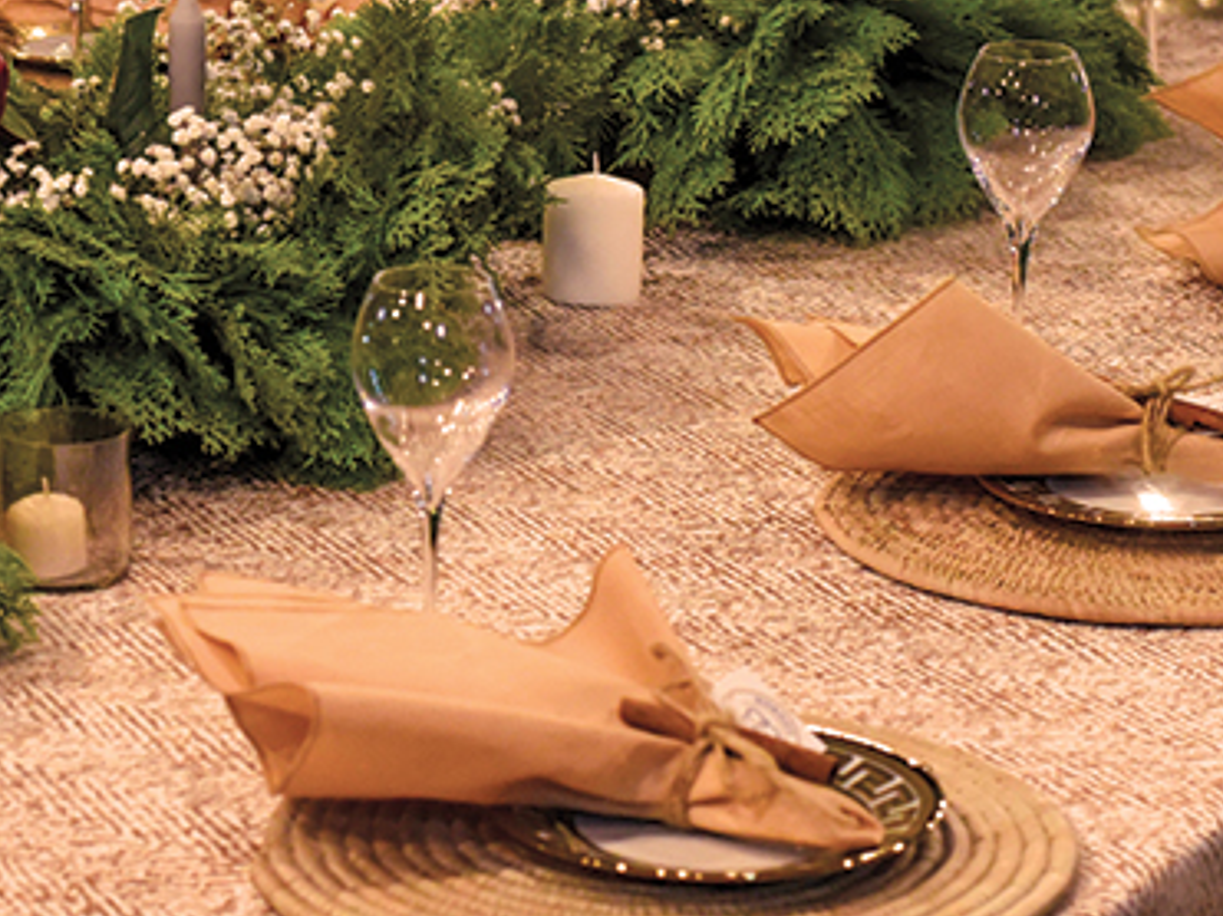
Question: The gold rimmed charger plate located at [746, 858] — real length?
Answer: 20 centimeters

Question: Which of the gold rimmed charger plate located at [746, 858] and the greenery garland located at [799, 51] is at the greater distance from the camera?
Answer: the greenery garland

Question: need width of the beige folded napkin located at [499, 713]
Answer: 13 centimeters

